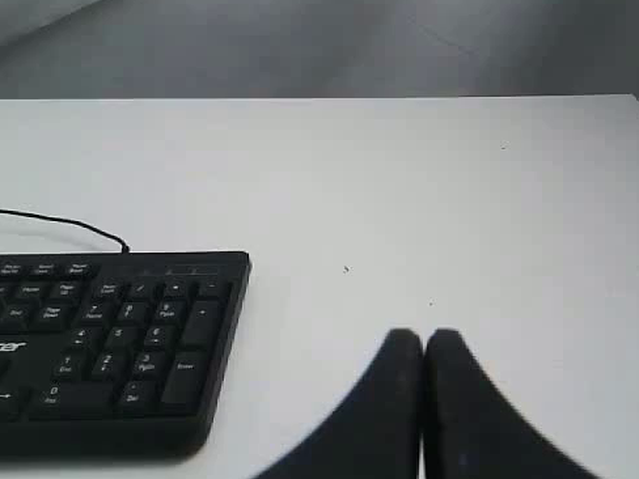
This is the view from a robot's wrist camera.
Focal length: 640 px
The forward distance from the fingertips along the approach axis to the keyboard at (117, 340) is 20 centimetres.
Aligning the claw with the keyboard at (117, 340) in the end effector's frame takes 16 centimetres left and 10 centimetres down.
